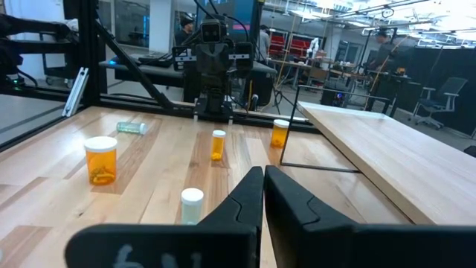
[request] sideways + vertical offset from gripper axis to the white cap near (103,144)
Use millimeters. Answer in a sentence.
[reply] The alignment correction needed for the white cap near (103,144) in gripper coordinates is 222 millimeters to the left and 85 millimeters down.
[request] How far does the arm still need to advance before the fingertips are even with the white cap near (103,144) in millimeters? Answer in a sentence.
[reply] Ignoring sideways offset, the white cap near (103,144) is ahead of the fingertips along the gripper's pointing direction by 238 millimeters.
